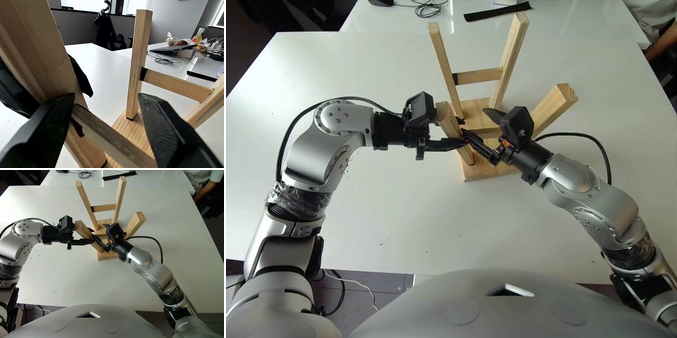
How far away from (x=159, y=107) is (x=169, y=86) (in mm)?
122

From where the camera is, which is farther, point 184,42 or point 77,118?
point 184,42

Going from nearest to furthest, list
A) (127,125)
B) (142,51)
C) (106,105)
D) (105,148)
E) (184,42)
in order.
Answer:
1. (105,148)
2. (142,51)
3. (127,125)
4. (106,105)
5. (184,42)

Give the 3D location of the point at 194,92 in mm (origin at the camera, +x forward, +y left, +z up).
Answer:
(154, -123, -3)

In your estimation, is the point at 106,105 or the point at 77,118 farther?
the point at 106,105

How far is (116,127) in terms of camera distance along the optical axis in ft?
0.736

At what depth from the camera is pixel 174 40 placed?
772 mm

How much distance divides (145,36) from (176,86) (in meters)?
0.090

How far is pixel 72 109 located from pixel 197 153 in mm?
87

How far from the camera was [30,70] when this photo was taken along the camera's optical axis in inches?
2.77

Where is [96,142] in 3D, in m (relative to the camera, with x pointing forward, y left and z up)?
(0.085, 0.011, -0.042)

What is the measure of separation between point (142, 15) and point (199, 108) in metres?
0.149

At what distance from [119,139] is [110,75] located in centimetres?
35.4

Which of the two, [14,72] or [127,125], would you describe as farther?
[127,125]

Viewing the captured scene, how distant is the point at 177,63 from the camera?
1.925 feet

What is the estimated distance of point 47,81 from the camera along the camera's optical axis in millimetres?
79

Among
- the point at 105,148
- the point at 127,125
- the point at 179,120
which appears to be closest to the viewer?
the point at 179,120

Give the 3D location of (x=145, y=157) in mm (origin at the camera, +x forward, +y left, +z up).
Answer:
(74, -24, -47)

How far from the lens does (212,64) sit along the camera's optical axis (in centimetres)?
61.1

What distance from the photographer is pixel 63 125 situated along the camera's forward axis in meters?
0.079

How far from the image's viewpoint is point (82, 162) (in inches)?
5.21

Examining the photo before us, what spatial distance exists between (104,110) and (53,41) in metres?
0.218

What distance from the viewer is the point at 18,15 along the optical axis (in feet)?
0.205
